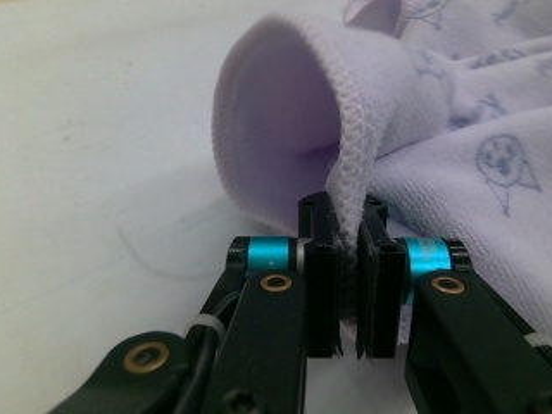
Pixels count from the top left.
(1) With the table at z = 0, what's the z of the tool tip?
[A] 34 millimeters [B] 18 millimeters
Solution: A
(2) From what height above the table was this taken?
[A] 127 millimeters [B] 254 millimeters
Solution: A
